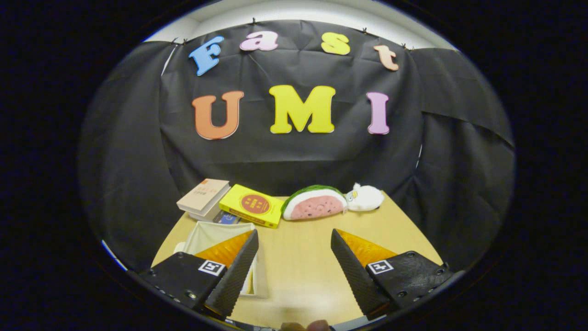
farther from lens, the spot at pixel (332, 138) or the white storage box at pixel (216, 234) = spot at pixel (332, 138)
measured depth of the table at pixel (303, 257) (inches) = 16.5
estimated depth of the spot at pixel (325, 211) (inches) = 23.8
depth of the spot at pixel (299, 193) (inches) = 24.2
